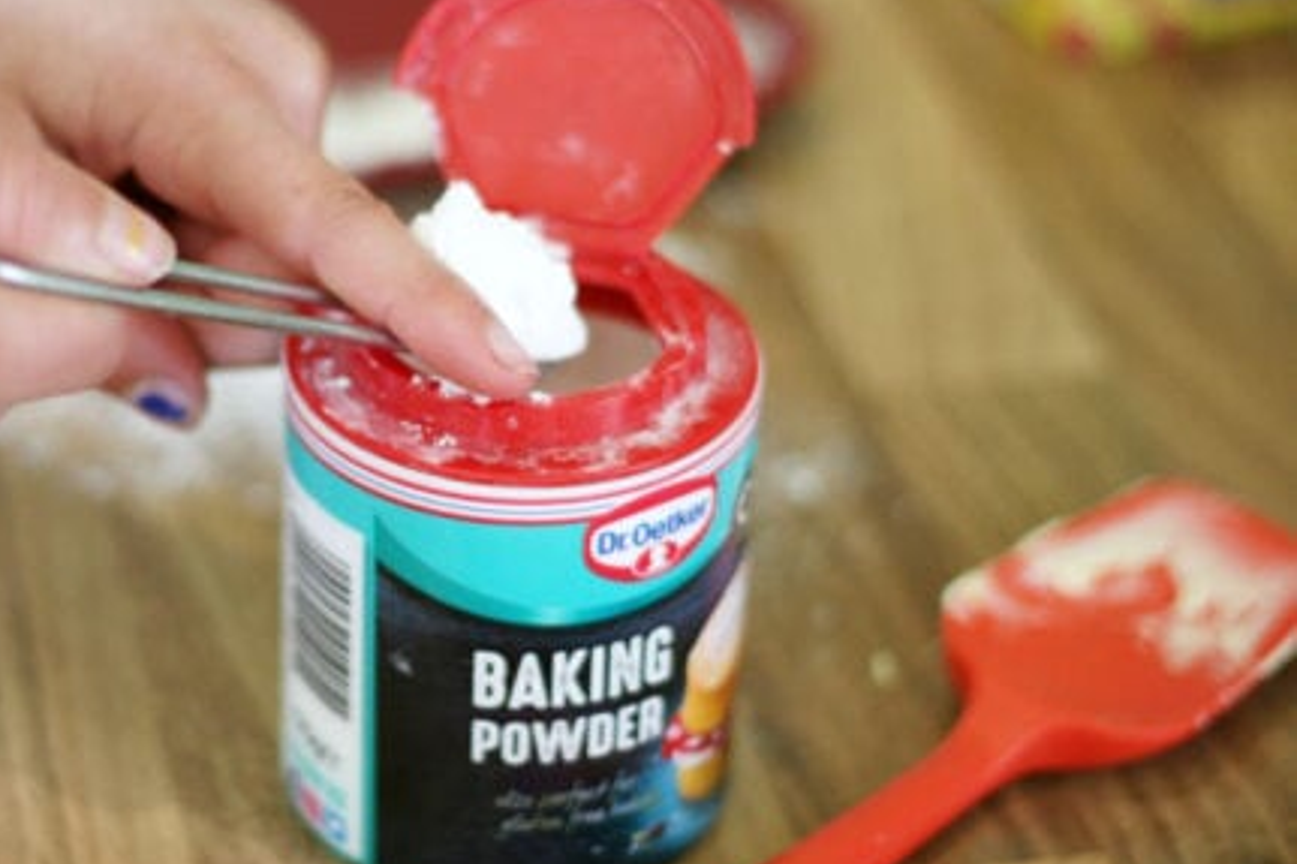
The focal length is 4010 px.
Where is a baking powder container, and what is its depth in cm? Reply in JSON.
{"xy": [537, 516], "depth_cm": 52.0}
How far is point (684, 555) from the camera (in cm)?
53.3
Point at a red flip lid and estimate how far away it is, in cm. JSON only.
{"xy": [585, 85], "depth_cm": 56.7}
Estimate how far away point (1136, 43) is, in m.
0.754
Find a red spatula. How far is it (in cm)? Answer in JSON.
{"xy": [1078, 660], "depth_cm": 57.9}
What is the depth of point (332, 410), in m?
0.531
